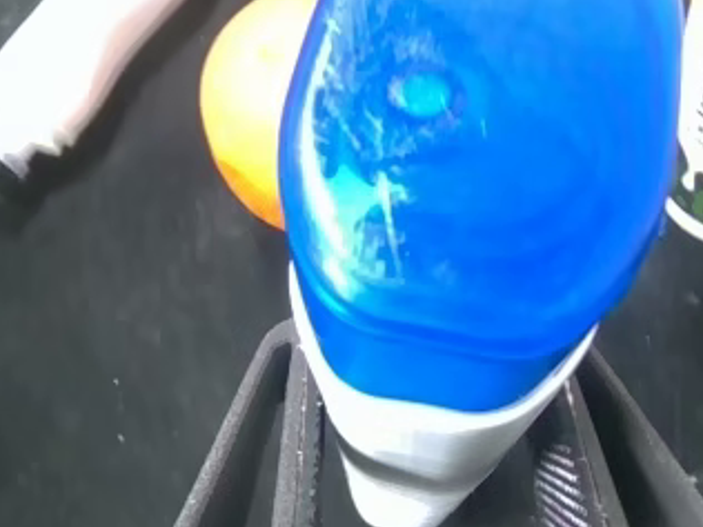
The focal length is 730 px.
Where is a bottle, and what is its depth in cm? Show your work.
Pixel: (479, 121)
Edges: (292, 249), (646, 249)
Size in the image = 646 - 292 = 354 px
Physical size ≈ 2.9 cm
Distance from the camera = focal length · physical size / size in the image = 730 · 2.9 / 354 = 6.0 cm
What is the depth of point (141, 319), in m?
0.273
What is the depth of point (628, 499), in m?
0.095
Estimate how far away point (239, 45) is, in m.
0.210
